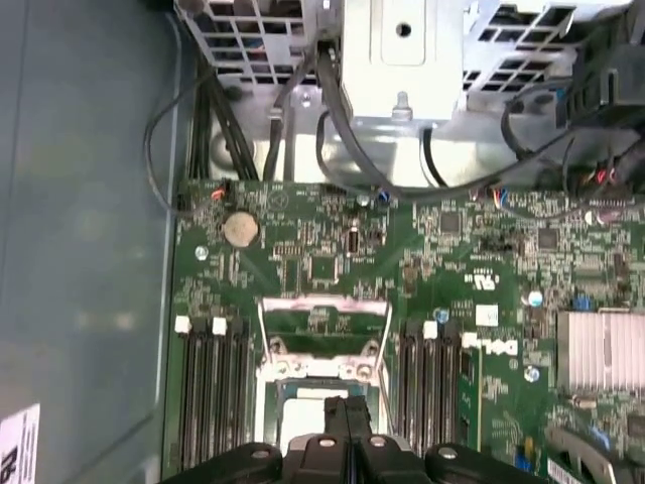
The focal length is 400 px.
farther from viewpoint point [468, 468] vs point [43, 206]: point [43, 206]
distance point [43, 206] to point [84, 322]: 49 millimetres
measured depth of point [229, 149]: 250 millimetres
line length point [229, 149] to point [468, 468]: 214 millimetres
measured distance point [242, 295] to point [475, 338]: 131 millimetres
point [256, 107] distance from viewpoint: 261 millimetres
